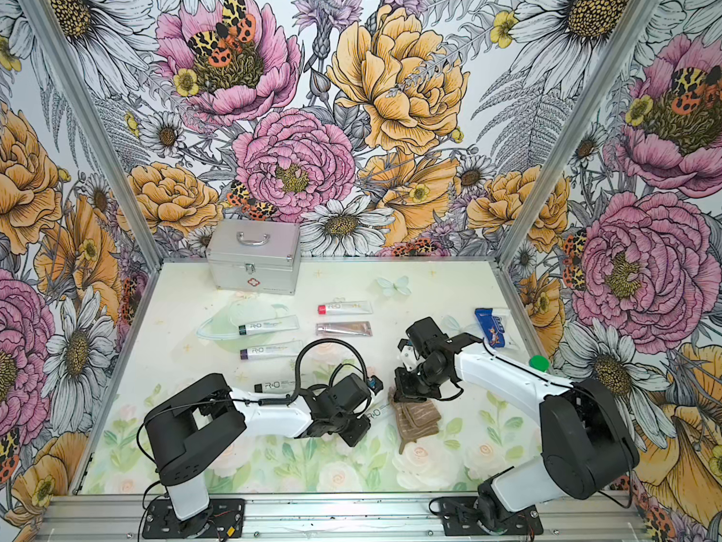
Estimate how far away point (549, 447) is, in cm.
47.4
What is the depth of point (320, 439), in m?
0.860
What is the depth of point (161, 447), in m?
0.467
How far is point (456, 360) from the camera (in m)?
0.634
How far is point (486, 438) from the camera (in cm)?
86.9
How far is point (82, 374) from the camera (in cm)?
88.2
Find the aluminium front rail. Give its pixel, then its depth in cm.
(283, 532), 74.4 cm
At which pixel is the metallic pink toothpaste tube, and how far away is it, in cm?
(359, 328), 105.6 cm
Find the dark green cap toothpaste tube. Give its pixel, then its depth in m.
(279, 323), 1.057 m
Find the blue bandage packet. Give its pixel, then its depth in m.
(492, 326), 1.027 m
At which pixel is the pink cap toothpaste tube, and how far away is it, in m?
(351, 308), 1.092 m
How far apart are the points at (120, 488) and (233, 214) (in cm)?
77.1
